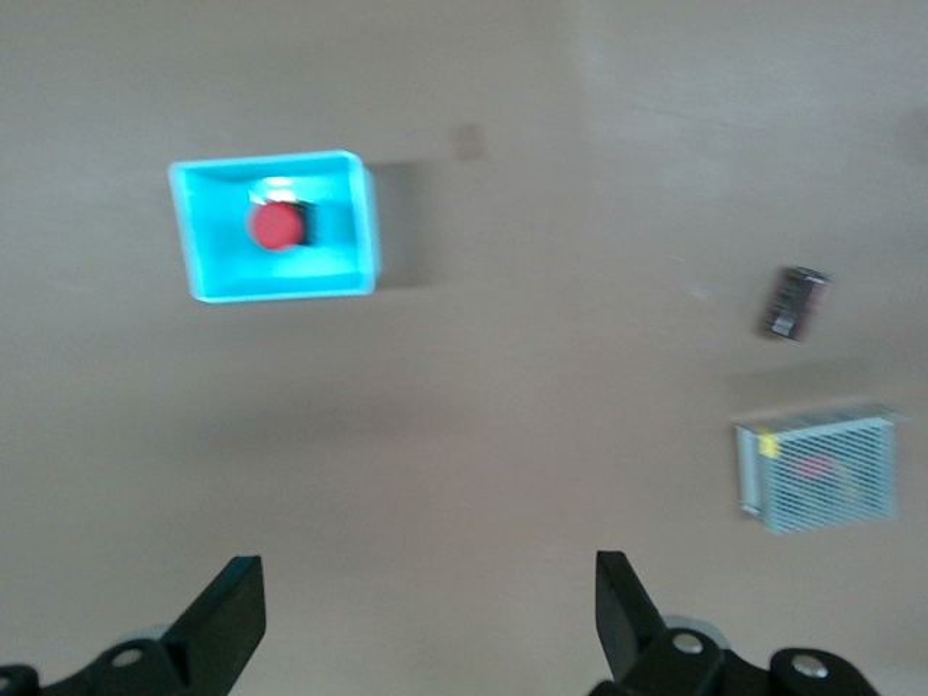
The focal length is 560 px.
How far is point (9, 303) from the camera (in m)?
0.534
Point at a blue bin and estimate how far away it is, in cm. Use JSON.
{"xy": [218, 192], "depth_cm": 48.1}
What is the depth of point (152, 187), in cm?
50.3
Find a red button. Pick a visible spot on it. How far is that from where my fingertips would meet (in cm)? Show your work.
Where the fingertips would meet: at (433, 566), depth ≈ 16.4 cm
Red button: at (279, 231), depth ≈ 42.9 cm
Forward = object depth - fingertip depth = 42.9 - 16.4 = 26.5 cm
Right of the fingertips ≈ -13.5 cm
Down from the fingertips ≈ -15.6 cm
Total distance = √(forward² + right² + down²) = √(26.5² + (-13.5)² + (-15.6)²) = 33.6 cm
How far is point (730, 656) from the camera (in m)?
0.105
